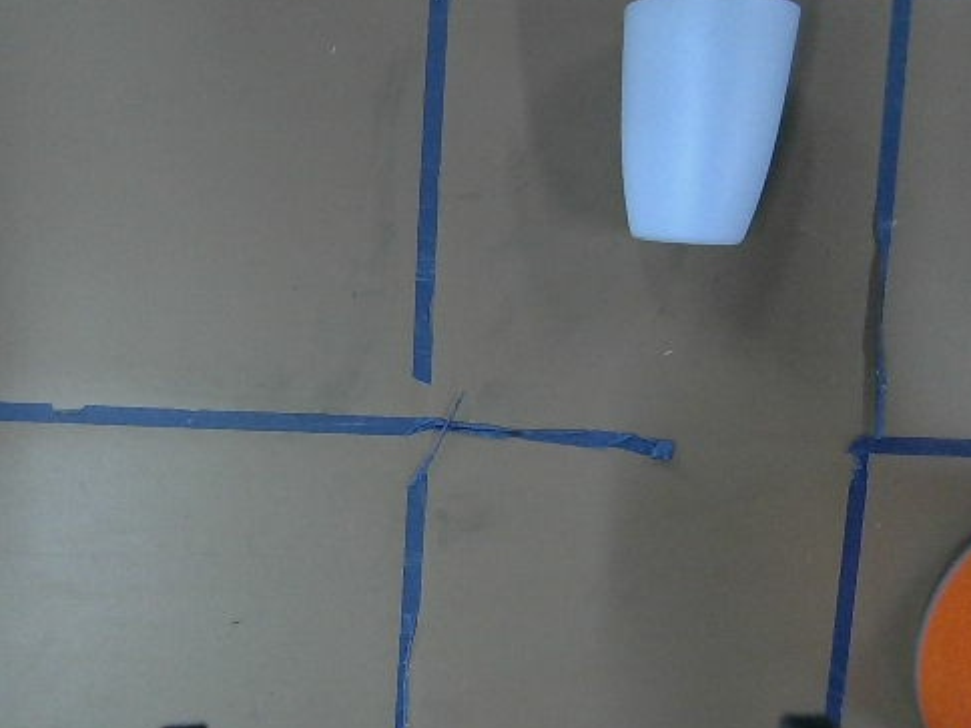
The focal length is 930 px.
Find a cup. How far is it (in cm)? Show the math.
Position in the image: (707, 53)
Endpoints: (622, 113), (778, 121)
Size in the image = sqrt((778 - 622)^2 + (121 - 113)^2) = 156 px
Actual size ≈ 6.9 cm
Distance from the camera = focal length * actual size / size in the image = 930 * 6.9 / 156 = 41.1 cm
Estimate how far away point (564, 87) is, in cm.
47.1
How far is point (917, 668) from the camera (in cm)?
50.2
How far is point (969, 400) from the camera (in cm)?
49.6
